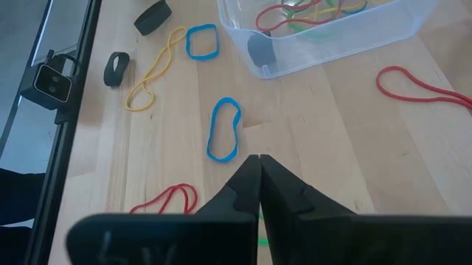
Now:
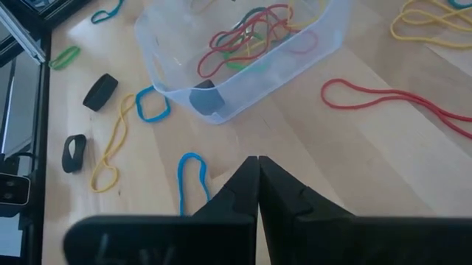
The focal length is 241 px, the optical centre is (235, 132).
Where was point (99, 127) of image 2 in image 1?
[144, 51]
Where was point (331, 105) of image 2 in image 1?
[383, 91]
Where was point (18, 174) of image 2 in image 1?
[62, 73]
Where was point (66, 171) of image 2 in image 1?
[105, 83]
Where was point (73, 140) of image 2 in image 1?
[117, 57]
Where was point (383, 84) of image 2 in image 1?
[446, 84]
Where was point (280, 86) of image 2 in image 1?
[336, 59]
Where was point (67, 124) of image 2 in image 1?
[114, 40]
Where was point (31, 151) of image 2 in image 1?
[75, 56]
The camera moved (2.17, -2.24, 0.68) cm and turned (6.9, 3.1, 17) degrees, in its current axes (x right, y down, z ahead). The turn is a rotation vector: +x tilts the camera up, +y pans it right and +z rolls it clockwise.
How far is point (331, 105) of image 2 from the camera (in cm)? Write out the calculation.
Same point in image 1: (383, 91)
Lens distortion: small
Without the rotation = (383, 91) rotated by (-6.9, -3.1, -17) degrees = (350, 83)
Shift in y = 83 − 105 = -22 px
Pixels from centre = 83 − 132 = -49 px
Depth = (focal length × move down − pixels from centre × move ahead) / shift = (241 × (-2.24) − (-49) × 0.68) / (-22) = (-539.84 − (-33.32)) / (-22) = -506.52 / (-22) = 23.0 cm
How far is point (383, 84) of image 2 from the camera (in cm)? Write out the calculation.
Same point in image 1: (446, 84)
Lens distortion: small
Without the rotation = (446, 84) rotated by (-6.9, -3.1, -17) degrees = (401, 61)
Shift in y = 61 − 84 = -23 px
Pixels from centre = 61 − 132 = -71 px
Depth = (focal length × move down − pixels from centre × move ahead) / shift = (241 × (-2.24) − (-71) × 0.68) / (-23) = (-539.84 − (-48.28)) / (-23) = -491.56 / (-23) = 21.4 cm
